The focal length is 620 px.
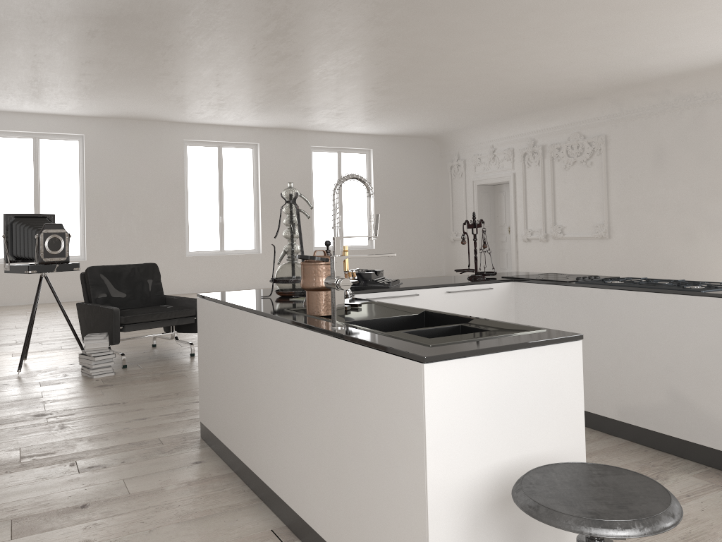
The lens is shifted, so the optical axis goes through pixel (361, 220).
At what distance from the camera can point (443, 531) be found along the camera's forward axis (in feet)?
5.74

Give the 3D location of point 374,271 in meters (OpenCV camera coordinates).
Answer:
(0.09, 0.34, 4.26)

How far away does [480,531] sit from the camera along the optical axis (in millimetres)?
1814

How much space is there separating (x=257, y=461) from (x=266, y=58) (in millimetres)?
7119

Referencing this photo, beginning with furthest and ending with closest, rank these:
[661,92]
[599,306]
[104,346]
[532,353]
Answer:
[661,92], [104,346], [599,306], [532,353]

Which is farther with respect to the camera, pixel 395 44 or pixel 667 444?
pixel 395 44

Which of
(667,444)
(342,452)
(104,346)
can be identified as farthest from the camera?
(104,346)

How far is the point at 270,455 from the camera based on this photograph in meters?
2.79

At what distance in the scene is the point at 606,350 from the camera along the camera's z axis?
372 cm

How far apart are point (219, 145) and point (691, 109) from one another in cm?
979

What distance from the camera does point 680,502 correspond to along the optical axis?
2772 millimetres

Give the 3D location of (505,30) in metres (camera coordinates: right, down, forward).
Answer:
(1.87, -2.47, 8.10)

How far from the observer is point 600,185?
1277 centimetres

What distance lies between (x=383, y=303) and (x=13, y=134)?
1200 cm

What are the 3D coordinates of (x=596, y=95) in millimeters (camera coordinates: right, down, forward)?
(4625, -2458, 12222)

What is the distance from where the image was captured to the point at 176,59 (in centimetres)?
902

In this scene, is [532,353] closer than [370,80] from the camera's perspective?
Yes

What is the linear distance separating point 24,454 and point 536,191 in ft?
40.8

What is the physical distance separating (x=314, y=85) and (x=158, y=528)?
8.89 meters

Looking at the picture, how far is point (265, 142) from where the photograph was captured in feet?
49.0

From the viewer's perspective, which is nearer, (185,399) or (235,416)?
(235,416)

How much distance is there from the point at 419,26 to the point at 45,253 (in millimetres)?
5023

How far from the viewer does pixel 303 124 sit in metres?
14.6
